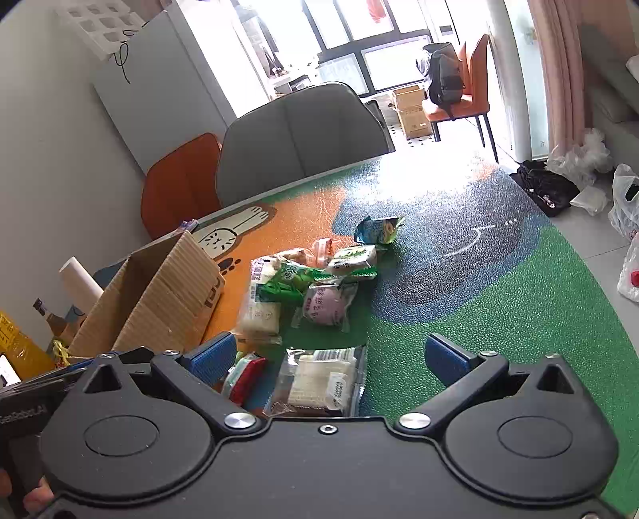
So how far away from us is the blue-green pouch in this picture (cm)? Approx. 35.1 cm.
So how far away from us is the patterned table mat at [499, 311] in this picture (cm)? Approx. 23.1 cm.
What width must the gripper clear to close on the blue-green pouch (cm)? Approx. 3.3 cm.
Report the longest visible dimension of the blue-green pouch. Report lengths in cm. Approx. 5.2 cm.
